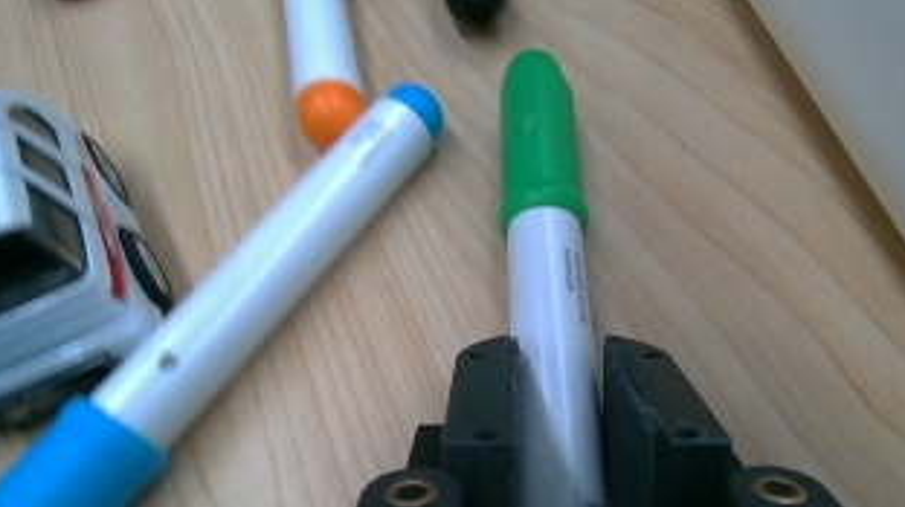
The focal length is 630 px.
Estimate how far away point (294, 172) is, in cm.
14.1
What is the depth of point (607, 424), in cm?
8.9
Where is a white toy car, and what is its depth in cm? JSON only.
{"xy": [30, 285], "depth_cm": 9.5}
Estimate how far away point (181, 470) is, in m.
0.109
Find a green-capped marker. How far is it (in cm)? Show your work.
Pixel: (535, 97)
Endpoints: (503, 141), (575, 136)
Apparent size = √((575 - 503)² + (141 - 136)²) = 72 px
Real size ≈ 1.4 cm
Depth = focal length × real size / apparent size = 630 × 1.4 / 72 = 12.2 cm
